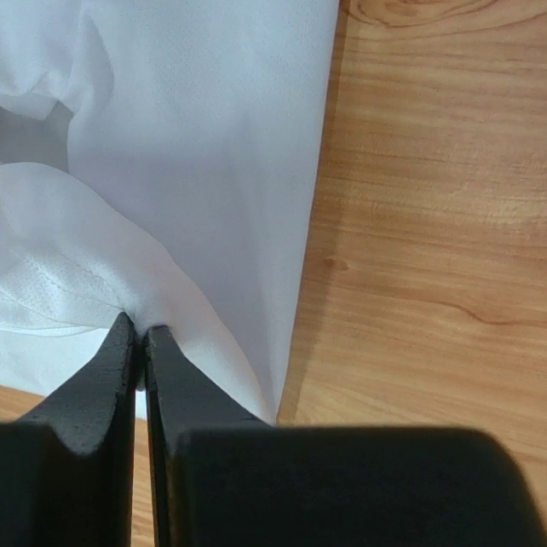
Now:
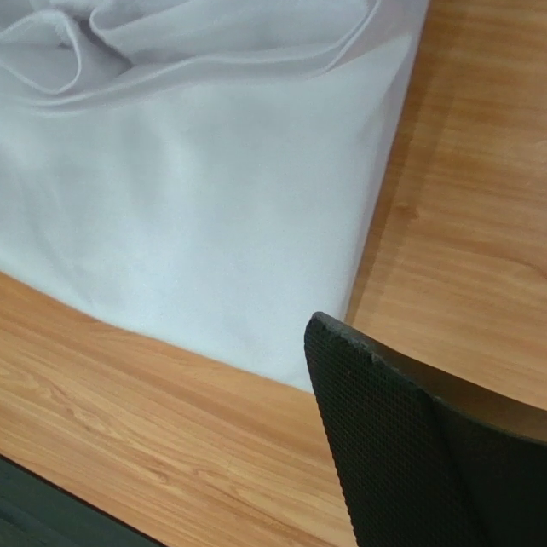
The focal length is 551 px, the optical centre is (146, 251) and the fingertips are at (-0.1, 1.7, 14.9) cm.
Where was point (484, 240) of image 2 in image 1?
[411, 286]
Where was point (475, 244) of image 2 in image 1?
[404, 291]
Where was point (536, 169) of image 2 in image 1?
[453, 218]
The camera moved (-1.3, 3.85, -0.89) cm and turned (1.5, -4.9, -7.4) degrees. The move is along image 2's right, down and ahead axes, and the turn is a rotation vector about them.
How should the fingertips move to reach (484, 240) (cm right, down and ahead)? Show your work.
Match in image 1: (411, 286)
Lens distortion: small
Corrected for the turn = (411, 286) rotated by (-1.5, 4.9, 7.4) degrees = (464, 341)
Parallax in y = 341 − 240 = 101 px
Pixels from centre = 341 − 251 = 90 px
Depth = (focal length × move down − pixels from centre × move ahead) / parallax = (551 × 3.85 − 90 × (-0.89)) / 101 = (2121.35 − (-80.1)) / 101 = 2201.45 / 101 = 21.8 cm
Right of the camera = (x − centre x) × depth / focal length = (484 − 146) × 21.8 / 551 = 13.4 cm
Down from the camera = (y − centre y) × depth / focal length = (240 − 251) × 21.8 / 551 = -0.4 cm
From the fingertips = (right, down, depth) − fingertips = (13.4, -0.4, 21.8) − (-0.1, 1.7, 14.9) = (13.5, -2.1, 6.9) cm
Would closing now pinch that exact spot? no
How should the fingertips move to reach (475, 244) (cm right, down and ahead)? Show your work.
Match in image 1: (404, 291)
Lens distortion: small
Corrected for the turn = (404, 291) rotated by (-1.5, 4.9, 7.4) degrees = (456, 345)
Parallax in y = 345 − 244 = 101 px
Pixels from centre = 345 − 251 = 94 px
Depth = (focal length × move down − pixels from centre × move ahead) / parallax = (551 × 3.85 − 94 × (-0.89)) / 101 = (2121.35 − (-83.66)) / 101 = 2205.01 / 101 = 21.8 cm
Right of the camera ≈ 13.2 cm
Down from the camera ≈ -0.3 cm
From the fingertips = (right, down, depth) − fingertips = (13.2, -0.3, 21.8) − (-0.1, 1.7, 14.9) = (13.3, -2.0, 6.9) cm
Would closing now pinch that exact spot? no
